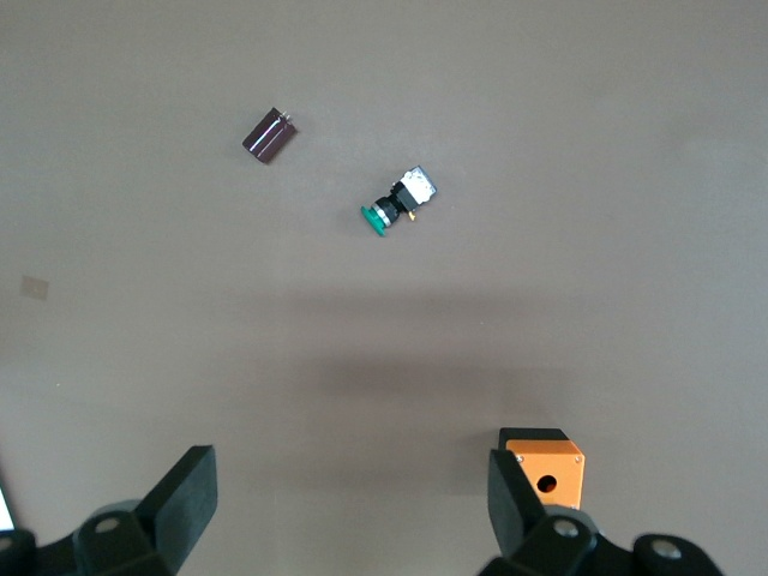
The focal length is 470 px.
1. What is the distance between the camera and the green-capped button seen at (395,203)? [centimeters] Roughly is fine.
49
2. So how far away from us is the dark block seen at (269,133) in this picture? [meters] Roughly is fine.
0.47
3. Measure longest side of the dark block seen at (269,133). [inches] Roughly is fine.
2
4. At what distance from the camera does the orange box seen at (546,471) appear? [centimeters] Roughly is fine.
50
